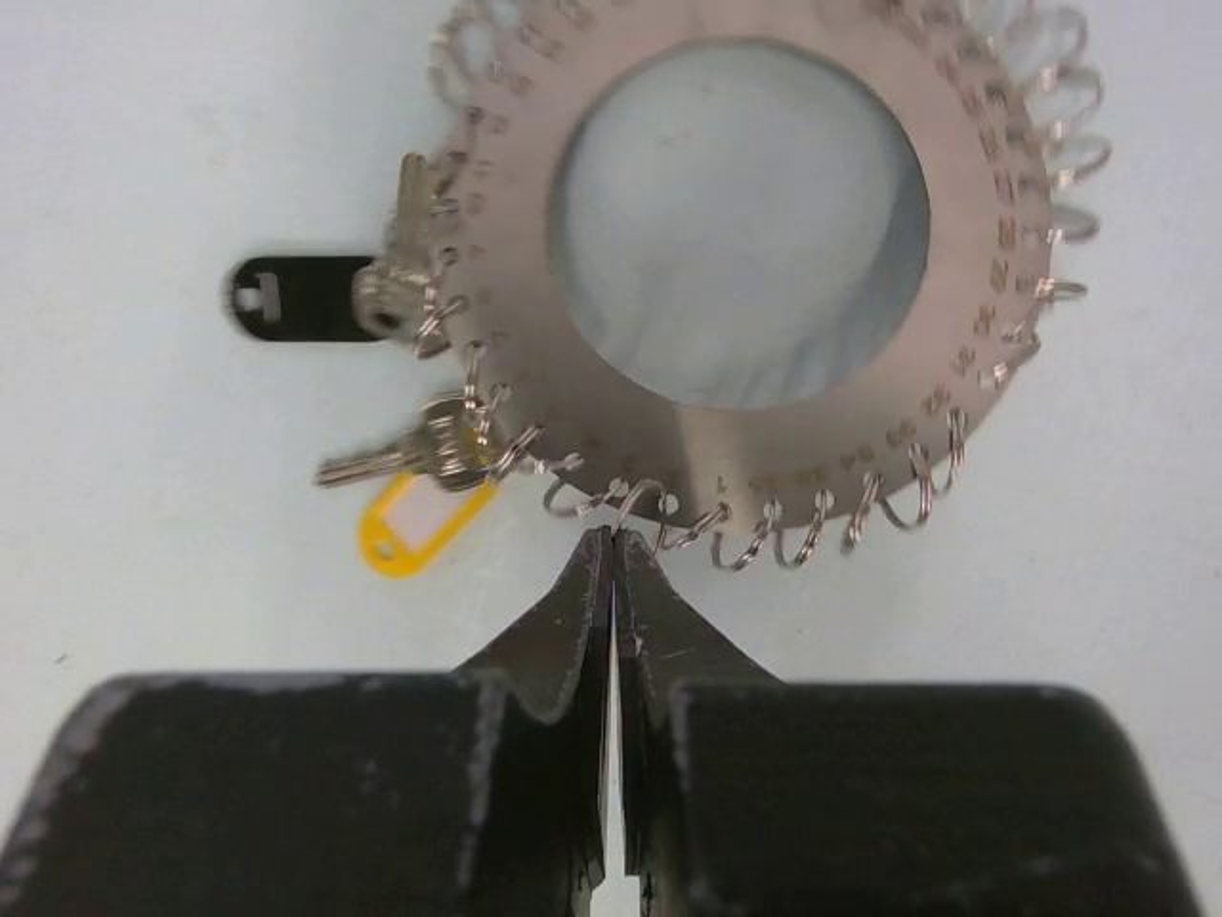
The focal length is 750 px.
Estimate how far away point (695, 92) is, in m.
0.182
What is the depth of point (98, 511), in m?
0.209
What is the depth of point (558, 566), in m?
0.203
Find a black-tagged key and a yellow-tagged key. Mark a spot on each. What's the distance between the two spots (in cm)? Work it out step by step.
Black-tagged key: at (302, 298), depth ≈ 19.2 cm
Yellow-tagged key: at (424, 522), depth ≈ 20.3 cm
Difference in the image plane ≈ 6.5 cm
Depth difference = 20.3 - 19.2 = 1.1 cm
Straight-line distance = √(difference in the image plane² + depth difference²) = √(6.5² + 1.1²) = 6.6 cm
